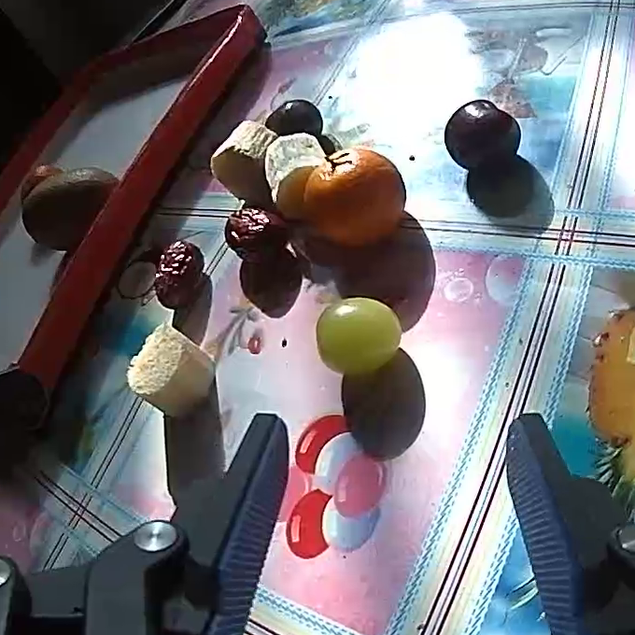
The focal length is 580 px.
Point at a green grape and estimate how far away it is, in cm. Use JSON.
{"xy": [356, 330], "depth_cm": 16.6}
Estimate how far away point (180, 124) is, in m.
0.288
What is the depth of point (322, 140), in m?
0.255
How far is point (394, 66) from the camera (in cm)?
27.7
